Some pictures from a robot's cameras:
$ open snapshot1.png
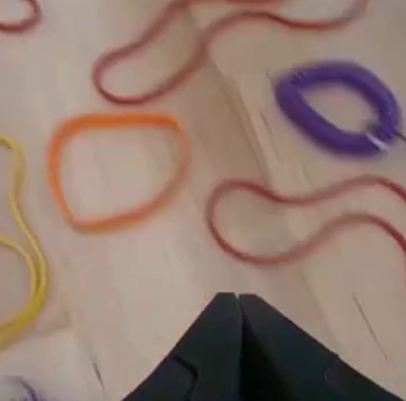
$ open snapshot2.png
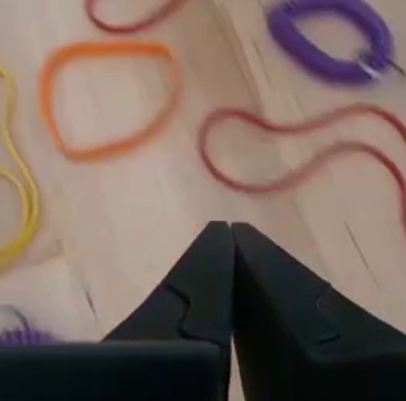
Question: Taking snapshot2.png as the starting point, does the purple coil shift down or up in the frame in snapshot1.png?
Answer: Down

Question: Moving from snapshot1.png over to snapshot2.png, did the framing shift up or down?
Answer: Down

